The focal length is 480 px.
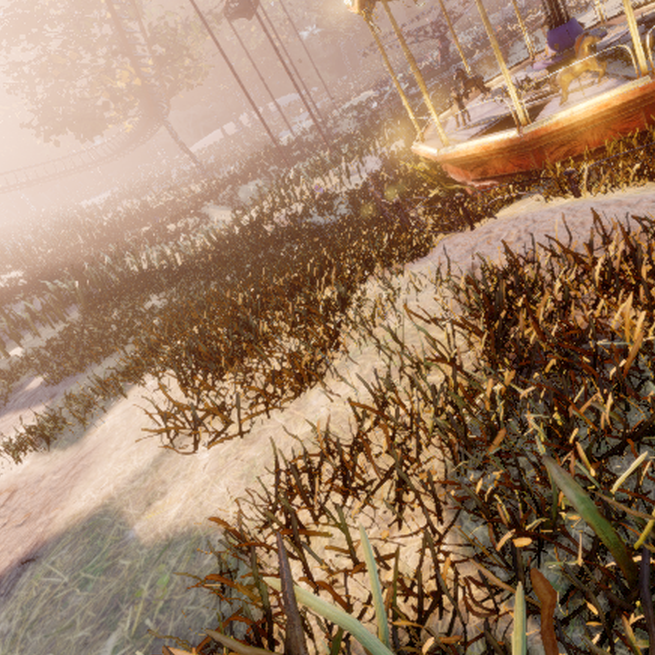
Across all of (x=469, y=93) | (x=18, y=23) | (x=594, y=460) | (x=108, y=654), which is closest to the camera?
(x=594, y=460)

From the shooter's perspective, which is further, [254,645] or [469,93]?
[469,93]

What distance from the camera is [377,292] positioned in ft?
21.3

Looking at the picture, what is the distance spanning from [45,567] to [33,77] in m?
44.2

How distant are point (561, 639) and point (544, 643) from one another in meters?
0.51

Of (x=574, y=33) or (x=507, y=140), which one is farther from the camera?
(x=574, y=33)

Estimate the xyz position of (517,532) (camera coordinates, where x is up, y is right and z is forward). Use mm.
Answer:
(-926, 879, 2250)

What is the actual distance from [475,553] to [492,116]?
1005cm

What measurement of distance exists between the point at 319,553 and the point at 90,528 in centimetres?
292

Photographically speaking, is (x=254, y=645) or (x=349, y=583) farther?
(x=349, y=583)

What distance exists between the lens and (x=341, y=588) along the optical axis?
2882 mm

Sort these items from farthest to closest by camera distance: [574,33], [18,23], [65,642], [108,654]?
[18,23], [574,33], [65,642], [108,654]

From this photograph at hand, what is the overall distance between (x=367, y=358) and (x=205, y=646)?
266cm

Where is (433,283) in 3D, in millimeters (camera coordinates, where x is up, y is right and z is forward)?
(553, 1289, 5673)

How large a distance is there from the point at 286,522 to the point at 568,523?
1775 millimetres

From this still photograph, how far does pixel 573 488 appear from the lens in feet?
6.32

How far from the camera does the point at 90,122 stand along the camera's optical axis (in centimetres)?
3638

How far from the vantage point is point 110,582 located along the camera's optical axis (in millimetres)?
4254

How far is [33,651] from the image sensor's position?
4089 millimetres

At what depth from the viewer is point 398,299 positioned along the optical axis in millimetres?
5897

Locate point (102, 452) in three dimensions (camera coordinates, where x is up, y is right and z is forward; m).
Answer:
(-1.52, -2.77, 6.41)

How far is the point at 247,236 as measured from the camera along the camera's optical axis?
15.2m

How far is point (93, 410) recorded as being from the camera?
7.89m
